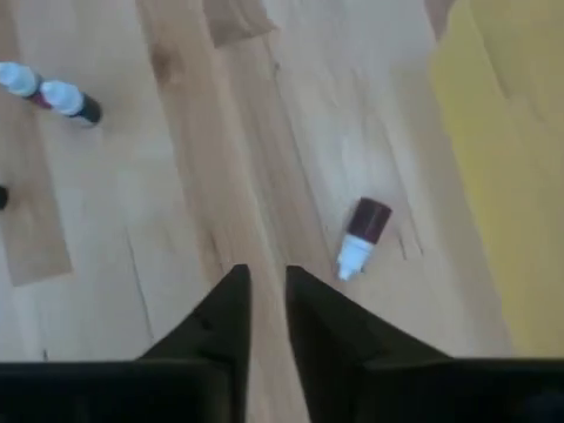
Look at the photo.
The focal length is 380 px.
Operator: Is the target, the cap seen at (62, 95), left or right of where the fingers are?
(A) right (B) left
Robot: (B) left
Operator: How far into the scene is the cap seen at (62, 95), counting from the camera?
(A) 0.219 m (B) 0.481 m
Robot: (A) 0.219 m
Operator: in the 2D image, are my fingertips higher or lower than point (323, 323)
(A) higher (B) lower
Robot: (A) higher
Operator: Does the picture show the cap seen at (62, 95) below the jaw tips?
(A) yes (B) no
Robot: (B) no
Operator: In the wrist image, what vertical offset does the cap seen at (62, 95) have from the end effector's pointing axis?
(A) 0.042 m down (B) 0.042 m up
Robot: (B) 0.042 m up
